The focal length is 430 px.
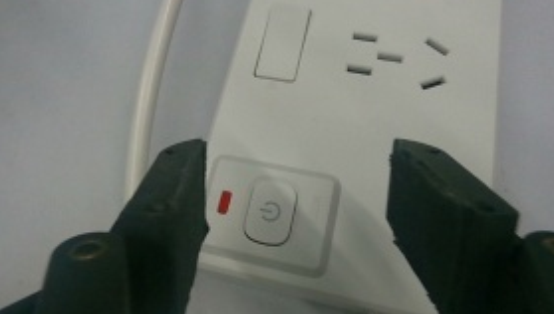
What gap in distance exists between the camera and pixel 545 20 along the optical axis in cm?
16.9

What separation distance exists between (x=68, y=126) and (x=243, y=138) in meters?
0.080

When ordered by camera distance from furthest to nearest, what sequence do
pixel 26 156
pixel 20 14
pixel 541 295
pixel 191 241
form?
1. pixel 20 14
2. pixel 26 156
3. pixel 191 241
4. pixel 541 295

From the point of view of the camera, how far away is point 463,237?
0.070 meters

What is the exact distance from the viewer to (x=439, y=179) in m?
0.078

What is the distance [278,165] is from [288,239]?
2.2 centimetres

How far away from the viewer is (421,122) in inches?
5.20

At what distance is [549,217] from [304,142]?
8.4cm

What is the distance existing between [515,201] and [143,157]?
0.404ft

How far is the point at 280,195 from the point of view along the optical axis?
0.409 feet

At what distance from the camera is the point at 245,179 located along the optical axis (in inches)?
5.01

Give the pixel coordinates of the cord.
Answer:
(149, 92)

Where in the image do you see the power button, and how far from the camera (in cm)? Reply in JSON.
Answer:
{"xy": [269, 211], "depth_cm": 12.3}

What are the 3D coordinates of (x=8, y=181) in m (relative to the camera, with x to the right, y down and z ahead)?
(-0.103, 0.010, 0.160)

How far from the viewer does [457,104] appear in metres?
0.133

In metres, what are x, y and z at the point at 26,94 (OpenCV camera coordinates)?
(-0.104, -0.026, 0.173)

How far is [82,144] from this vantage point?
0.538ft

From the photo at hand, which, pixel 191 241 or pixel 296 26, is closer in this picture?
pixel 191 241

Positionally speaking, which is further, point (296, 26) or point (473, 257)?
point (296, 26)
